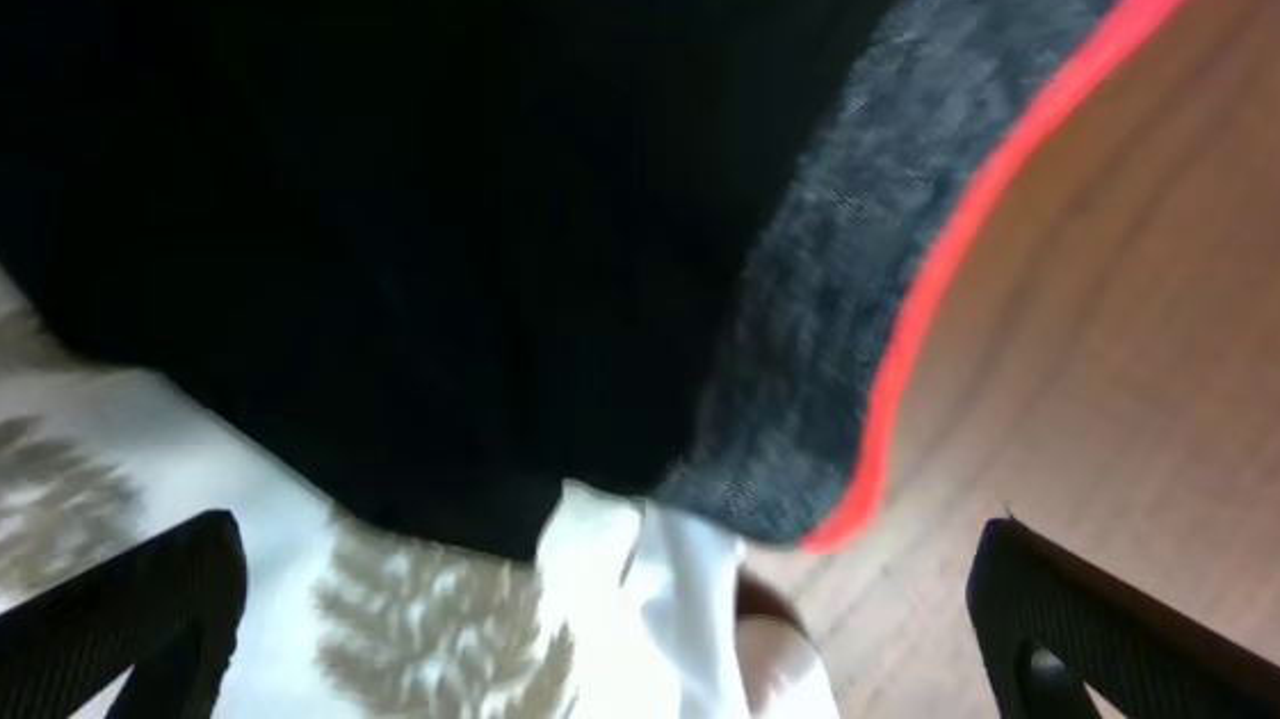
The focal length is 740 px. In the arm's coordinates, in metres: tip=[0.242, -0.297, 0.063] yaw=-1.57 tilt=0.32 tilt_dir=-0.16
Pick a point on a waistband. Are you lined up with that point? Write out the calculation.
Waistband: at (886, 220)
Spot straight below the gripper: (594, 486)
Gap right in the picture ≈ 0.055 m
Gap up in the picture ≈ 0.046 m
Picture right, in the arm's axes = (cos(yaw), sin(yaw)) = (cos(-1.57), sin(-1.57)) = (0.001, -1.000)
Picture up, in the arm's axes = (-sin(yaw), cos(yaw)) = (1.000, 0.001)
Move = gap right × picture right + gap up × picture up = 0.055 × (0.001, -1.000) + 0.046 × (1.000, 0.001) = (0.046, -0.055) m
Goal = tip + move = (0.242, -0.297) + (0.046, -0.055) = (0.288, -0.352) m
Distance to move = √(0.046² + (-0.055)²) = 0.072 m
Lined up (within 0.02 m)? 0.072 ≥ 0.02, so no
